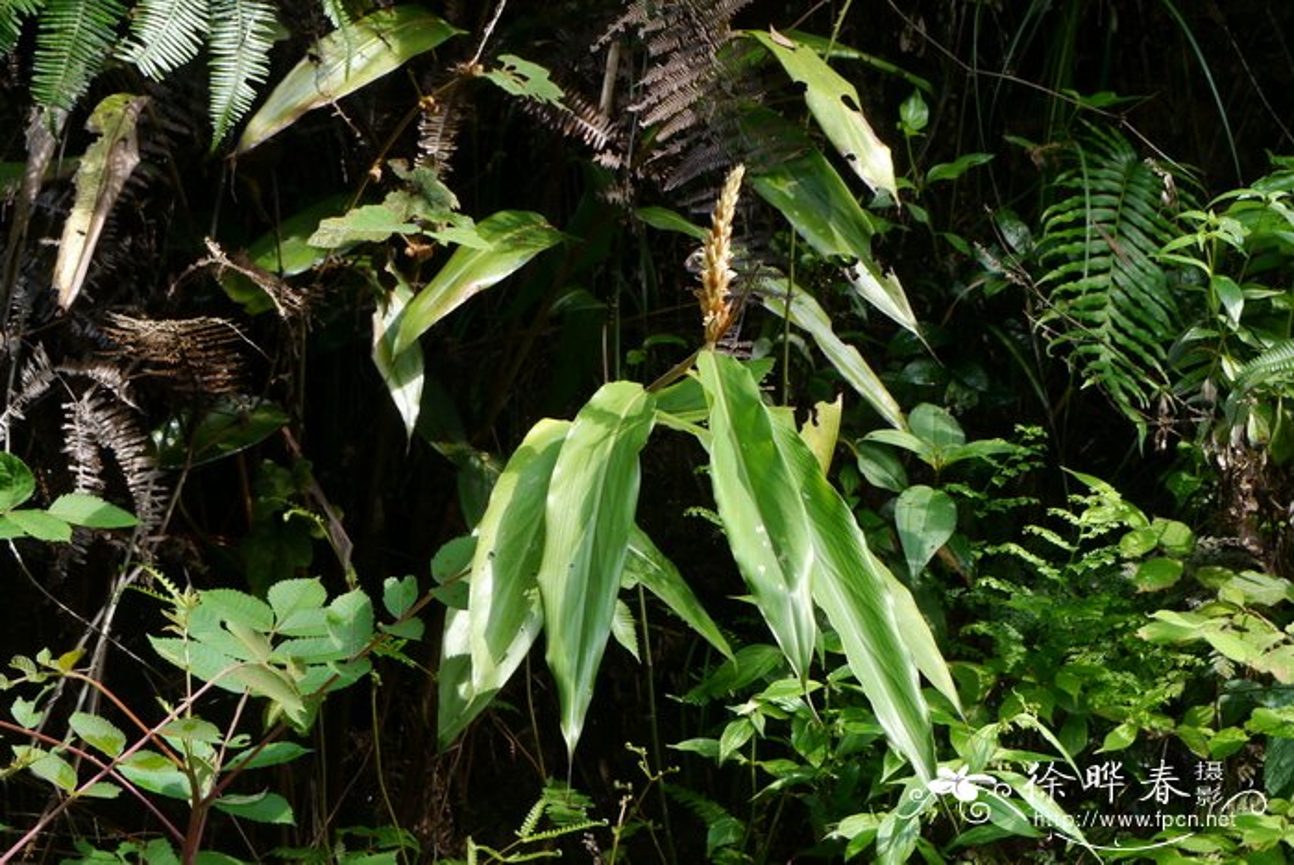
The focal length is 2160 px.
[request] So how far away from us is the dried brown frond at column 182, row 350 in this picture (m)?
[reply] 2.06
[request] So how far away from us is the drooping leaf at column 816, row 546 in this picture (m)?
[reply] 1.73
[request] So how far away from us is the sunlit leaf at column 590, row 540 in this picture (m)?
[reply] 1.73
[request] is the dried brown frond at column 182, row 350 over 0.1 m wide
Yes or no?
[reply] No
